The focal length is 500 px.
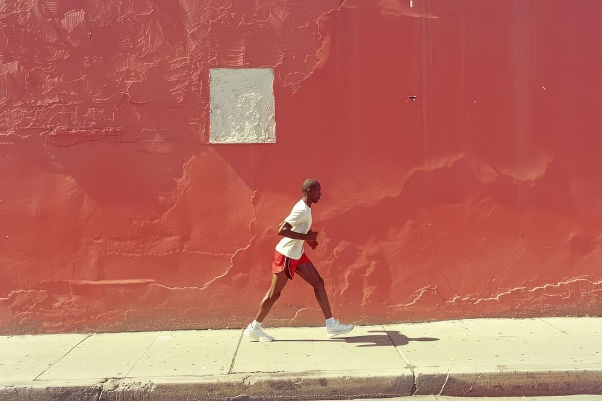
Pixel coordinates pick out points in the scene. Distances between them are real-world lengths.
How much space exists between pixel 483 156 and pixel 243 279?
2870mm

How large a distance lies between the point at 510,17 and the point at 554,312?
323cm

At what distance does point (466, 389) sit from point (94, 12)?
16.4ft

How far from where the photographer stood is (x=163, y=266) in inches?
205

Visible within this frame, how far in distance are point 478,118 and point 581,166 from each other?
125 centimetres

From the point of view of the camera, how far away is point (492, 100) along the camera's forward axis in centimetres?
540

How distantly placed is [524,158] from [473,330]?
192 cm

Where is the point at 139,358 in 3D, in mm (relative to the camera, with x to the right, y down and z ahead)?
(-1400, 1366, 4359)

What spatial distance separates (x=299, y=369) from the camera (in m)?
4.00

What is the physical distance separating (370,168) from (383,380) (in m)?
2.26

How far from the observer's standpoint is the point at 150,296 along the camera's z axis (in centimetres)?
519

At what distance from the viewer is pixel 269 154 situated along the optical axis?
207 inches

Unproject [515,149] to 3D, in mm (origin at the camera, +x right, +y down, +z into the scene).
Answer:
(2298, -549, 5406)

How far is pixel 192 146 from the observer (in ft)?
17.1

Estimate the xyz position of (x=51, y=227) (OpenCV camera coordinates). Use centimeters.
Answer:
(-256, 28, 517)

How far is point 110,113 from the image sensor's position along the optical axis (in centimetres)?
520

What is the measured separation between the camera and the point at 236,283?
5.24 m

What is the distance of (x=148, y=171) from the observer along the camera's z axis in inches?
205
